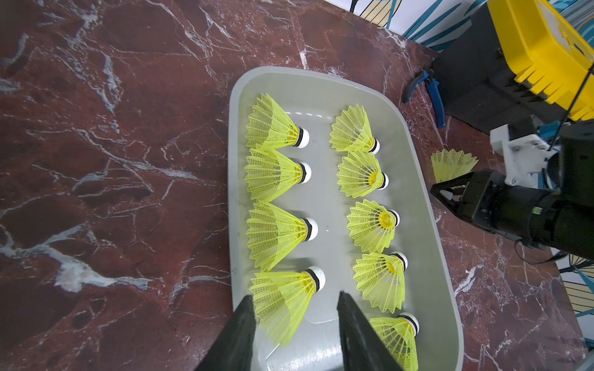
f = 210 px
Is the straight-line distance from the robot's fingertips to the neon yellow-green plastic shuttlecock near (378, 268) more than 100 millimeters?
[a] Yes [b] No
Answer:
[a] Yes
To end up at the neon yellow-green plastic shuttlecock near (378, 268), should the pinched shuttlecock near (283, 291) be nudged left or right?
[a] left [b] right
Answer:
[b] right
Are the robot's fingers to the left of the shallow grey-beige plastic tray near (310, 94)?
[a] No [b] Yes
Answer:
[b] Yes
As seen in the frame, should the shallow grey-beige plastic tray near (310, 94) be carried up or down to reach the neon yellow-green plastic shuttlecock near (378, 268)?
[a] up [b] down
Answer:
[b] down
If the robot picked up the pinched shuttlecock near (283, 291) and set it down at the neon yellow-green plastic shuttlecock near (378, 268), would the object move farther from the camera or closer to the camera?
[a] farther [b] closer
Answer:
[a] farther
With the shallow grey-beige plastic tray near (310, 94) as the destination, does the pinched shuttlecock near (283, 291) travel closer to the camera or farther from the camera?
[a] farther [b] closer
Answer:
[a] farther
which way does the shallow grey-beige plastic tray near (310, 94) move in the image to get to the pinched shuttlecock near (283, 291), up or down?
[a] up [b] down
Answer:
[b] down
